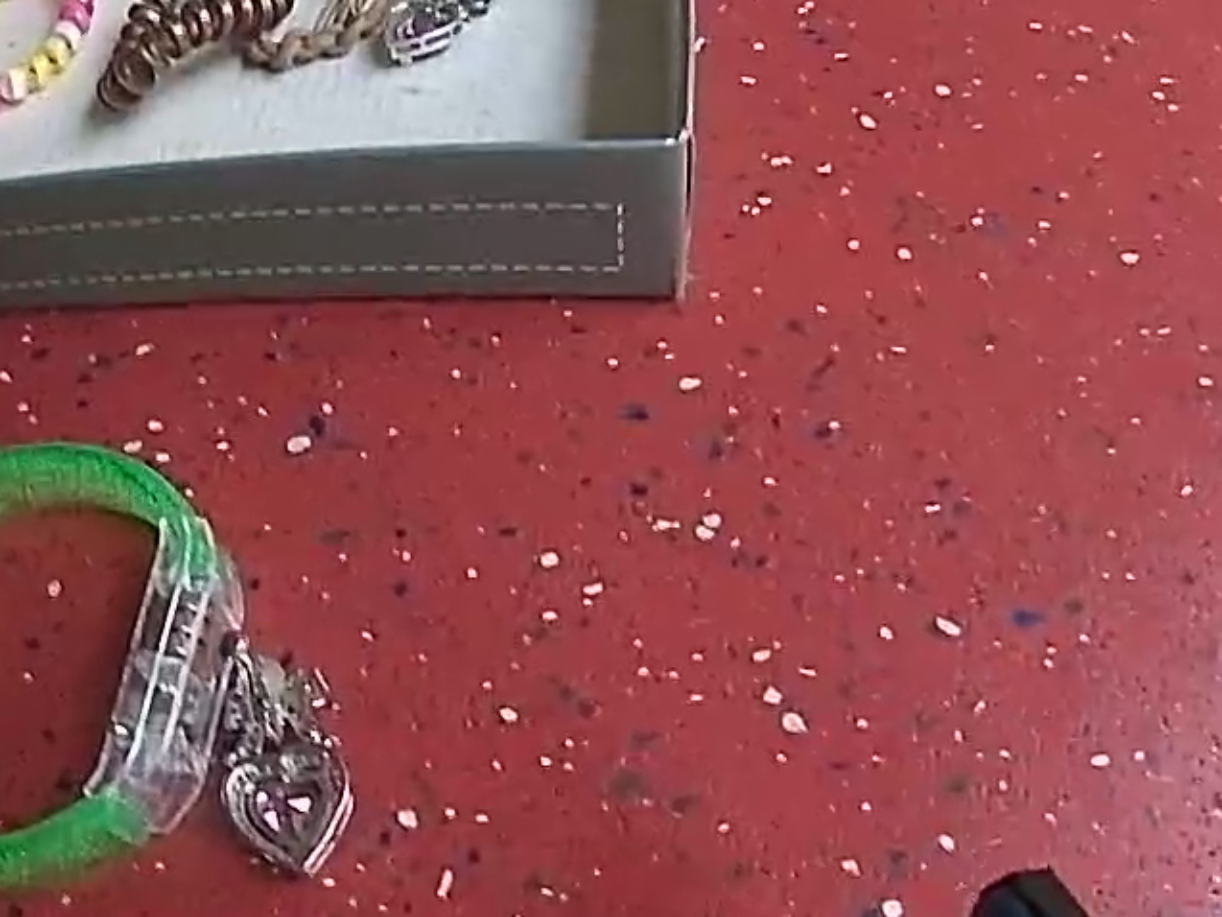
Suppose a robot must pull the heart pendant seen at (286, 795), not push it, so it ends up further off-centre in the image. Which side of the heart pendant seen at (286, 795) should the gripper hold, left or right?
Left
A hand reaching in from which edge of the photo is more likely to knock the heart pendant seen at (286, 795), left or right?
Left
